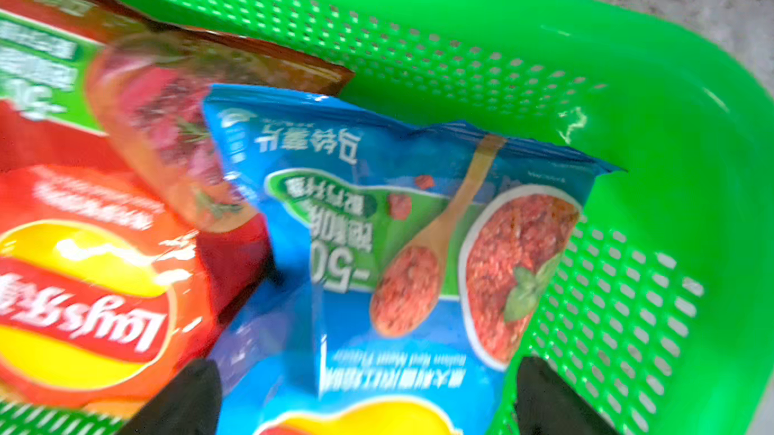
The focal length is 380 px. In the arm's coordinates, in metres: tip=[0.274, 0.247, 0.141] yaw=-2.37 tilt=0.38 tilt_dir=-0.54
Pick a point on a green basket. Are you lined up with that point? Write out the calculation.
Green basket: at (662, 319)
Spot straight below the gripper: (379, 315)
Offset right in the image ~ 0.105 m
Offset up in the image ~ -0.008 m
Image right, in the arm's axes = (cos(yaw), sin(yaw)) = (cos(-2.37), sin(-2.37)) = (-0.717, -0.697)
Image up, in the arm's axes = (-sin(yaw), cos(yaw)) = (0.697, -0.717)
Move = offset right * image right + offset up * image up = 0.105 * (-0.717, -0.697) + (-0.008) * (0.697, -0.717) = (-0.081, -0.067) m
Target = tip + move = (0.274, 0.247) + (-0.081, -0.067) = (0.193, 0.180) m
Distance to move = sqrt((-0.081)**2 + (-0.067)**2) = 0.105 m
Lined up (within 0.02 m)? 0.105 >= 0.02, so no
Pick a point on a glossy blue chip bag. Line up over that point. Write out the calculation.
Glossy blue chip bag: at (422, 223)
Spot straight below the gripper: (379, 315)
Offset right in the image ~ 0.014 m
Offset up in the image ~ 0.027 m
Image right, in the arm's axes = (cos(yaw), sin(yaw)) = (cos(-2.37), sin(-2.37)) = (-0.717, -0.697)
Image up, in the arm's axes = (-sin(yaw), cos(yaw)) = (0.697, -0.717)
Move = offset right * image right + offset up * image up = 0.014 * (-0.717, -0.697) + 0.027 * (0.697, -0.717) = (0.009, -0.029) m
Target = tip + move = (0.274, 0.247) + (0.009, -0.029) = (0.283, 0.218) m
Distance to move = sqrt(0.009**2 + (-0.029)**2) = 0.030 m
Lined up before moving (within 0.02 m)? 0.030 >= 0.02, so no
